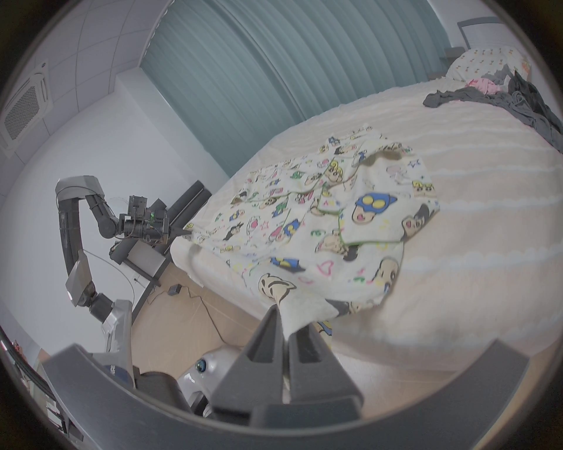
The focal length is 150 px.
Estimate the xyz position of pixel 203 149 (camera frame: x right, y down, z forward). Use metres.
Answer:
(-1.255, -1.225, 2.136)

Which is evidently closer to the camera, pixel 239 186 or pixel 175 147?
pixel 239 186

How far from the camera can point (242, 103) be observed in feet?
4.858

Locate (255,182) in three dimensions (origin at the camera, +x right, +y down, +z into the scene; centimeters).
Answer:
(-9.7, -16.6, 56.6)

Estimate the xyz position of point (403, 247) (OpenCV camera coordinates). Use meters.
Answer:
(0.127, 0.023, 0.130)

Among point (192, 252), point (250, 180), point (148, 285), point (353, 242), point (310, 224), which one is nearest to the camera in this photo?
point (353, 242)

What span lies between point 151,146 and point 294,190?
98.32 inches

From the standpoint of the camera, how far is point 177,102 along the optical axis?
1577 millimetres

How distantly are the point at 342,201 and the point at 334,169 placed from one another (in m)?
0.098

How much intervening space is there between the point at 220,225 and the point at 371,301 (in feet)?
1.460

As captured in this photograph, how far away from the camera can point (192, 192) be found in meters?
2.086

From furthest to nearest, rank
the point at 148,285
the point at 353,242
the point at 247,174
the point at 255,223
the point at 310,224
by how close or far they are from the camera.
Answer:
the point at 148,285 > the point at 247,174 > the point at 255,223 > the point at 310,224 > the point at 353,242

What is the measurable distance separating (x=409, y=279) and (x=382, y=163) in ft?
0.706

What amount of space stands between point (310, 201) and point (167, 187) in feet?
7.806

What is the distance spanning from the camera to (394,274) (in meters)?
0.118

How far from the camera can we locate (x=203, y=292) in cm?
102.9

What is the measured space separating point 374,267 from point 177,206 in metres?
2.412

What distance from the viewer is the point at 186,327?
2.725 feet

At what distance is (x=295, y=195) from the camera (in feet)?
1.072

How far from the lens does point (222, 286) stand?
323mm

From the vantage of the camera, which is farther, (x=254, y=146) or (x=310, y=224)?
(x=254, y=146)

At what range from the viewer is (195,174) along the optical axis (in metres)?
2.122

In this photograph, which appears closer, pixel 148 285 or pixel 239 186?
pixel 239 186
